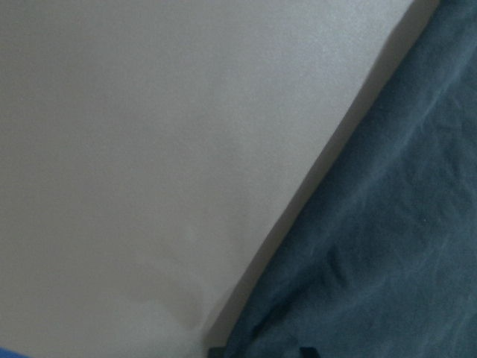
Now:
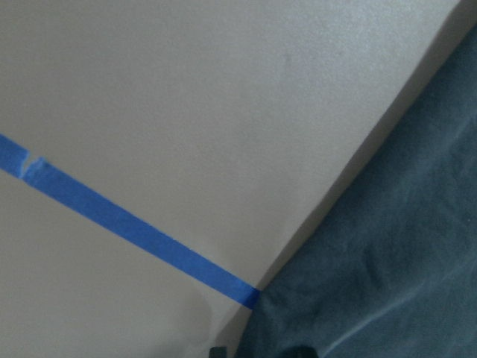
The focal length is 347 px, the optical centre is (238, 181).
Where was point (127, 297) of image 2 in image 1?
out of view
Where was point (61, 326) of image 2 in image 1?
out of view
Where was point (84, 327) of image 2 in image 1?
out of view
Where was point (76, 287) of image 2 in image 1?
out of view
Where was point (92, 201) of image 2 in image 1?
out of view
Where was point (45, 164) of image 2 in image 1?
out of view
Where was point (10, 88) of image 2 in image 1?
out of view
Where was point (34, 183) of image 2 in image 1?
out of view
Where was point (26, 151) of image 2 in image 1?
out of view
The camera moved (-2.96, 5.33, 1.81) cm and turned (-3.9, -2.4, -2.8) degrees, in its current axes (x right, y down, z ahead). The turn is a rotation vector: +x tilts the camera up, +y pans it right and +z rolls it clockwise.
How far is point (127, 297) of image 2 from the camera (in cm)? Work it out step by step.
Same point in image 1: out of view, so can't triangulate
Depth by eye ≈ 14.8 cm
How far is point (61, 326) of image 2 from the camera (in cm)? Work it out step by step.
Same point in image 1: out of view, so can't triangulate
Depth by eye ≈ 14.1 cm
